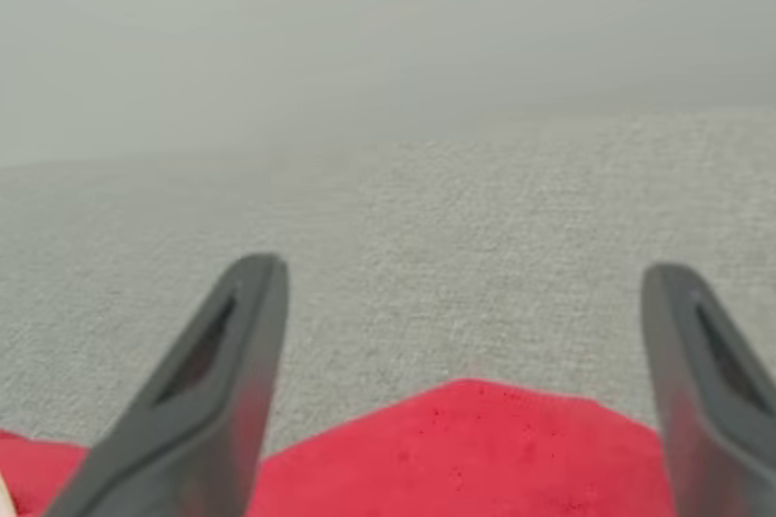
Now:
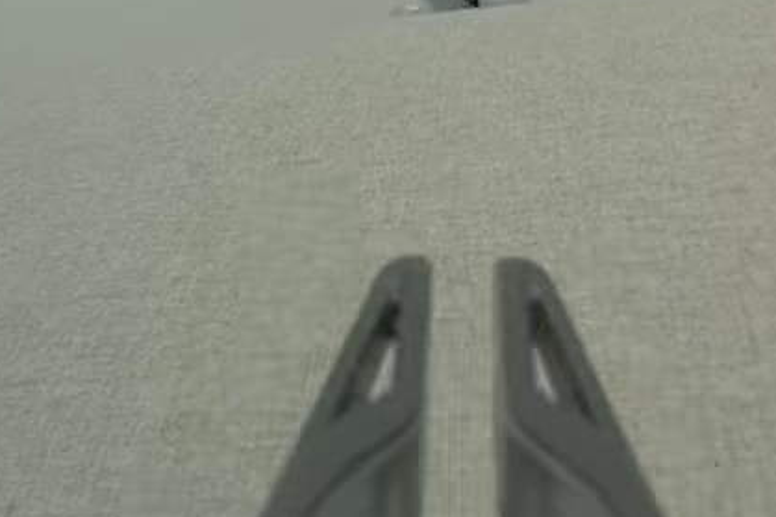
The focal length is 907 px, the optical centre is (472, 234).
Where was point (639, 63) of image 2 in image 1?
out of view
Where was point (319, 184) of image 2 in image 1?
out of view
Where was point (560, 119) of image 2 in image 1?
out of view
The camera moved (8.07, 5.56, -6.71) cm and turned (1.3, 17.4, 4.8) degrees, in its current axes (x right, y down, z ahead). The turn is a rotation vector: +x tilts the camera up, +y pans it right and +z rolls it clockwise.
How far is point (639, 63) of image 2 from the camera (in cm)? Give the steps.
Match in image 1: out of view, so can't triangulate
Depth by eye ≈ 32.4 cm
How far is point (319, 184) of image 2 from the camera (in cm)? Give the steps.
Match in image 1: out of view, so can't triangulate
Depth by eye ≈ 28.8 cm
